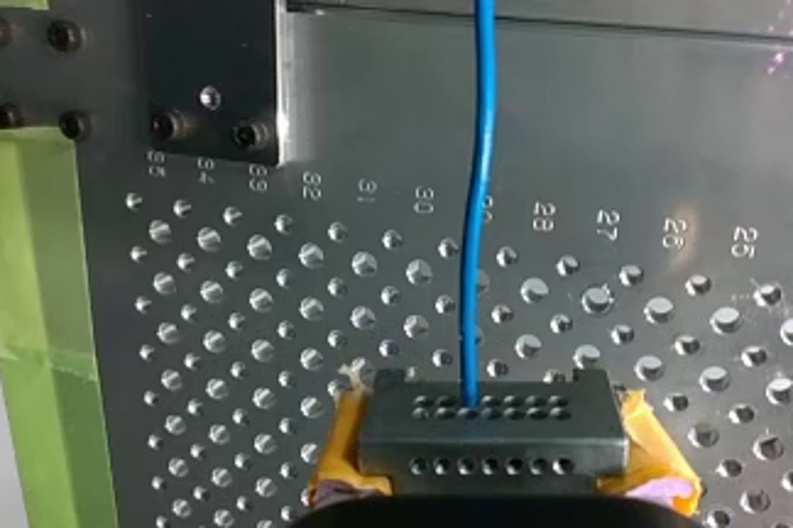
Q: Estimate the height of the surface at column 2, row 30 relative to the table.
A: ~0.0 centimetres
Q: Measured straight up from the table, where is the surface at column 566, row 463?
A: ~12.8 centimetres
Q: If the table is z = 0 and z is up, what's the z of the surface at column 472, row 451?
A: ~13.2 centimetres
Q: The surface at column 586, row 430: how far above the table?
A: ~12.5 centimetres
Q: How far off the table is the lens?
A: ~22.6 centimetres
